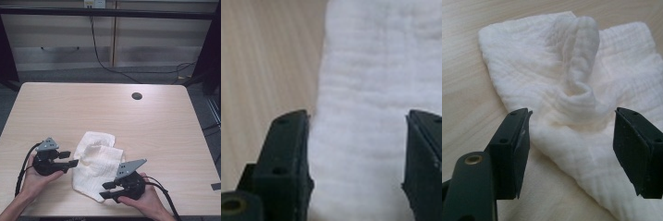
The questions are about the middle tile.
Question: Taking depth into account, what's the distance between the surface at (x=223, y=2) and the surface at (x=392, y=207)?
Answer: 155 millimeters

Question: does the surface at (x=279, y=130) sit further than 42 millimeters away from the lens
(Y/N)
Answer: Y

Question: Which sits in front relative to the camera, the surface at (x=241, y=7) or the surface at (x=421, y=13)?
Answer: The surface at (x=421, y=13)

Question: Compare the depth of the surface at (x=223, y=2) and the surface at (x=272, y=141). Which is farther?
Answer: The surface at (x=223, y=2)

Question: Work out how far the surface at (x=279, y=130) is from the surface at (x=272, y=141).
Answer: 6 millimeters

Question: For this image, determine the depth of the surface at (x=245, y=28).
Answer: 206 millimeters

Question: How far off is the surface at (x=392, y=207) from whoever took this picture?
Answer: 133 millimeters

